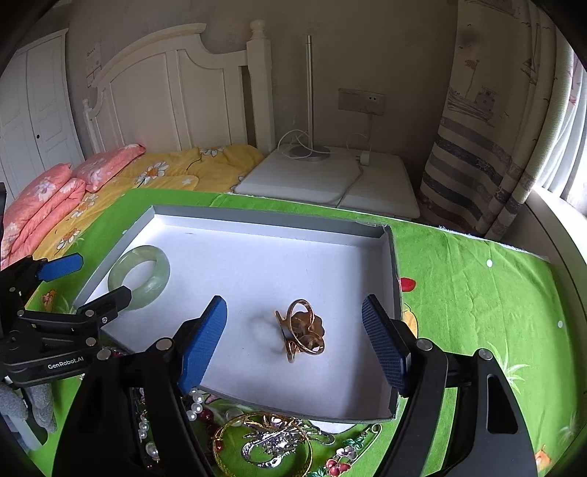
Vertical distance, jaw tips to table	5 cm
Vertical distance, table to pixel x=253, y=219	2 cm
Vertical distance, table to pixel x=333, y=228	2 cm
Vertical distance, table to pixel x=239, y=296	0 cm
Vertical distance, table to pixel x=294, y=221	2 cm
